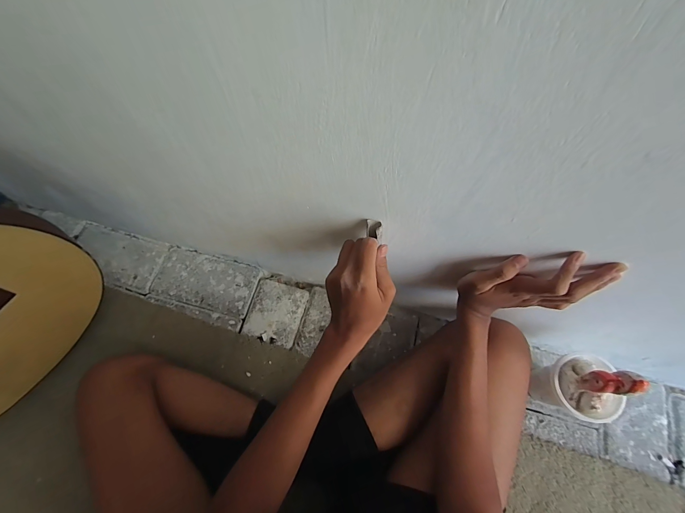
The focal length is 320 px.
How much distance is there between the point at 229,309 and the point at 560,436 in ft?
2.06

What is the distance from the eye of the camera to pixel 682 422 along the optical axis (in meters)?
0.53

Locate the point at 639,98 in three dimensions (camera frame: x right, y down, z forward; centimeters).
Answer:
(16.4, -8.7, 17.6)

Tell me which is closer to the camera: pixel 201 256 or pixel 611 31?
pixel 611 31

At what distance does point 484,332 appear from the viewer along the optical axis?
0.42 metres

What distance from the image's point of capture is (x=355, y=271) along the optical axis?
0.37m

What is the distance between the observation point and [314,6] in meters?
0.18

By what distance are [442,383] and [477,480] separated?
109 mm

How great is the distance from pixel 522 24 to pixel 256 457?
1.422ft

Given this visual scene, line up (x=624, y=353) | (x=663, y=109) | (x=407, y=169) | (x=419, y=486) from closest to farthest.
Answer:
(x=663, y=109), (x=407, y=169), (x=419, y=486), (x=624, y=353)

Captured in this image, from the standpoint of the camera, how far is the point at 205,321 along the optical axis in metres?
0.62

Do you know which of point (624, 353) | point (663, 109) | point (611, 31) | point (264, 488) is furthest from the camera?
point (624, 353)

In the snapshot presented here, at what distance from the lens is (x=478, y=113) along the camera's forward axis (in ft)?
0.70

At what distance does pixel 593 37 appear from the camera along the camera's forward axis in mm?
159

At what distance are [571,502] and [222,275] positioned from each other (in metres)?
0.71

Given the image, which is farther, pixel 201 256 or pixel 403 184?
pixel 201 256

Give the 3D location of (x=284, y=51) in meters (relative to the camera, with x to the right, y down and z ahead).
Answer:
(-0.039, -0.139, 0.216)

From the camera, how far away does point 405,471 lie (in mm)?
423

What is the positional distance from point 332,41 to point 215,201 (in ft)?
1.04

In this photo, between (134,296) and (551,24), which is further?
(134,296)

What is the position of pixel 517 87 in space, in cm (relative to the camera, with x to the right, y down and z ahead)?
(10.5, -10.2, 19.2)

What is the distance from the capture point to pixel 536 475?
50.7cm

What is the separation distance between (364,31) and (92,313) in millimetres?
667
